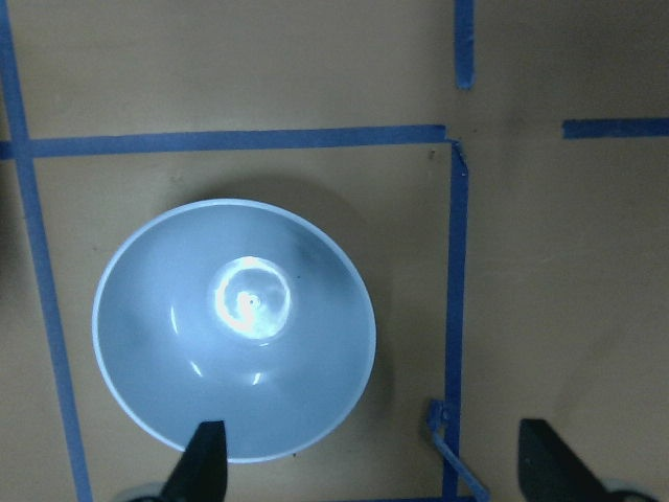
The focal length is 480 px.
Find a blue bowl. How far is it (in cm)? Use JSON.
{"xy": [233, 314], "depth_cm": 28.4}
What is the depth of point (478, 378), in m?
0.295
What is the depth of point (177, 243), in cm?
25.4
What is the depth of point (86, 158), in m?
0.261
